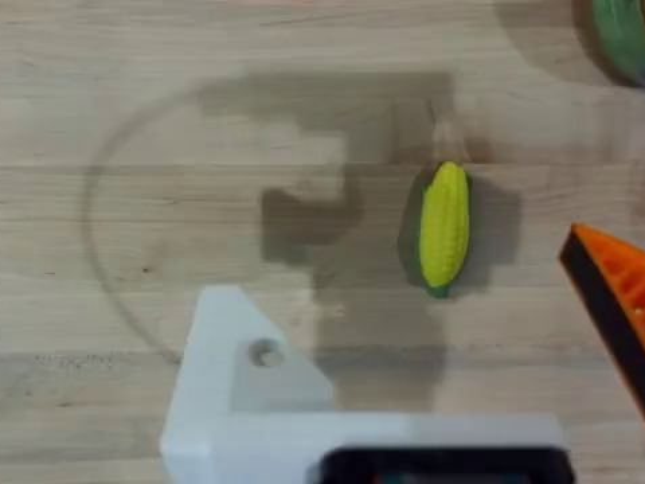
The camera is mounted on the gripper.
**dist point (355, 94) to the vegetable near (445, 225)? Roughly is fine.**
around 0.12 metres

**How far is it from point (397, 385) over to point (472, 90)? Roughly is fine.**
around 0.22 metres

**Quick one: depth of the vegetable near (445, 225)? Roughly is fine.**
around 0.32 metres

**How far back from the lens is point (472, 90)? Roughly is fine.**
around 0.35 metres

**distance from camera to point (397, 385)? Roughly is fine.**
around 0.37 metres

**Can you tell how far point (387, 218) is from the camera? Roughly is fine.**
around 0.36 metres

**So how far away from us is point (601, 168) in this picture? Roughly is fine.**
around 0.36 metres

